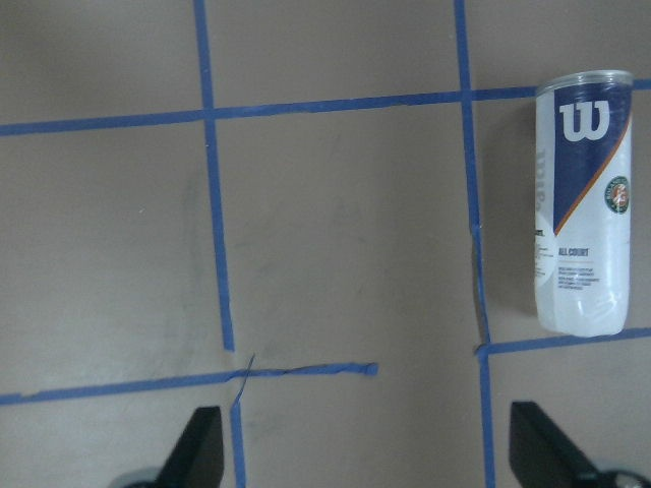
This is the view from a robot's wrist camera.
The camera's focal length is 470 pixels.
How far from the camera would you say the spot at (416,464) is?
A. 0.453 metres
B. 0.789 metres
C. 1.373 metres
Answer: A.
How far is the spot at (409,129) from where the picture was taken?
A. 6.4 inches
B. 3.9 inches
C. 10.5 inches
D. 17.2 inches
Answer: D.
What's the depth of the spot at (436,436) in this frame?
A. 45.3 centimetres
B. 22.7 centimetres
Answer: A.
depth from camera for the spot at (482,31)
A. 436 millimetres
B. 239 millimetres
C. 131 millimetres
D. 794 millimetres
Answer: A.
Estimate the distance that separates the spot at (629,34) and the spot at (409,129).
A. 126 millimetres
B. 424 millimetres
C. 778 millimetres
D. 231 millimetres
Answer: D.
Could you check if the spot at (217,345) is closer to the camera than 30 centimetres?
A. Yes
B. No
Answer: B.
